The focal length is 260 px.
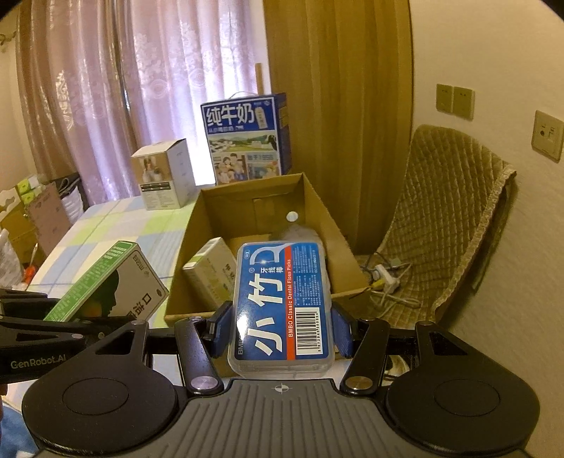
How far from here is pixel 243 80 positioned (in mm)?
1366

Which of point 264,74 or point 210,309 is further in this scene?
point 264,74

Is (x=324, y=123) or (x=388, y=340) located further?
(x=324, y=123)

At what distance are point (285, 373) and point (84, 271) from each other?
65.6 centimetres

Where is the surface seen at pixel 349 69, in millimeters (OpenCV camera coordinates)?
(223, -562, 696)

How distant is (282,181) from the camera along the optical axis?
0.522 m

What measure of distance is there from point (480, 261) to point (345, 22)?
0.823 m

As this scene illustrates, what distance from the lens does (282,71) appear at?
2.247 ft

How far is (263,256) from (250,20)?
1675 mm

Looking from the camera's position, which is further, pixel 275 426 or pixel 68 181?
pixel 68 181

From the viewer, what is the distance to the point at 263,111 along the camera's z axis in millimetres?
616

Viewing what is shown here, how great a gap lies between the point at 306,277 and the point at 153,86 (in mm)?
1726

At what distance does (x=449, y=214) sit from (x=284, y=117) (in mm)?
530

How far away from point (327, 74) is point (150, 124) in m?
1.221

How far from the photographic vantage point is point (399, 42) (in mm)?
637

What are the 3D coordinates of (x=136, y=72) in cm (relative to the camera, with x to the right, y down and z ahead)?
(-88.2, -105.2, 118.6)

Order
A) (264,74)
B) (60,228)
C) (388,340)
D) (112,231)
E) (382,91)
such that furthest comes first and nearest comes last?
(60,228) > (264,74) > (382,91) > (112,231) > (388,340)

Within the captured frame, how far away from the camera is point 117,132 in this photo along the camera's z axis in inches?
54.07

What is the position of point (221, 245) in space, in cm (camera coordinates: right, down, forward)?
(-8.3, 0.2, 36.4)

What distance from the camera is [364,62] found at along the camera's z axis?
0.682 meters

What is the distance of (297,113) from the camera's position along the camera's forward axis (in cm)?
77.1

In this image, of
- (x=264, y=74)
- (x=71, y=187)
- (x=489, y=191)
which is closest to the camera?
(x=489, y=191)

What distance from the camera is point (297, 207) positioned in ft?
1.848
